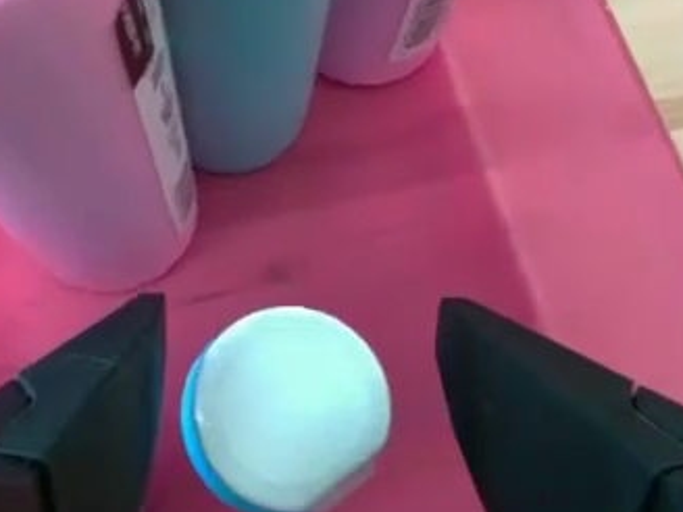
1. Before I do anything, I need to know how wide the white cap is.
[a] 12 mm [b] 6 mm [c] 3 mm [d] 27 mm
[d] 27 mm
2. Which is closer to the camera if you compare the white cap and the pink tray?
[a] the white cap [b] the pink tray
[a] the white cap
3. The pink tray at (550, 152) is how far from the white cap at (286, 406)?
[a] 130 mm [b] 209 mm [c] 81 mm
[a] 130 mm
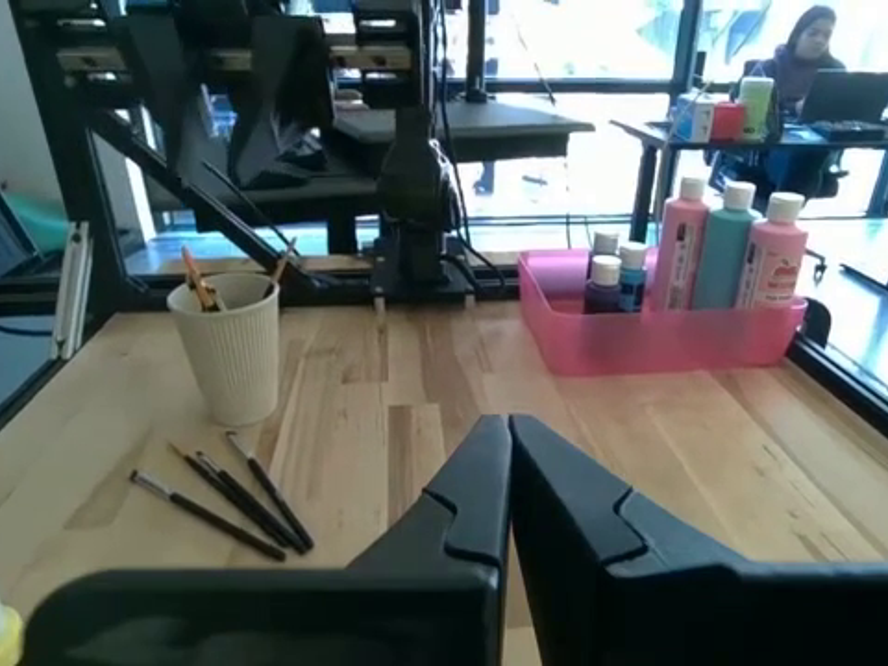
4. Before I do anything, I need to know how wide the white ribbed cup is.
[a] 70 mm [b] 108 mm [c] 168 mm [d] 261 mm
[a] 70 mm
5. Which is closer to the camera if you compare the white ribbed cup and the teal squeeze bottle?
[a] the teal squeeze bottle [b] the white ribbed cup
[b] the white ribbed cup
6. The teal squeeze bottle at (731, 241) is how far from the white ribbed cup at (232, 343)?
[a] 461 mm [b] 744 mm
[a] 461 mm
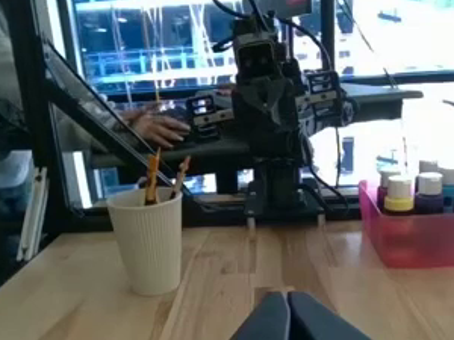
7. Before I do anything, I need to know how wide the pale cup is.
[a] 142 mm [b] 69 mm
[b] 69 mm
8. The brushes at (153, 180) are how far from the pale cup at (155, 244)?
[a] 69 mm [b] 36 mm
[a] 69 mm
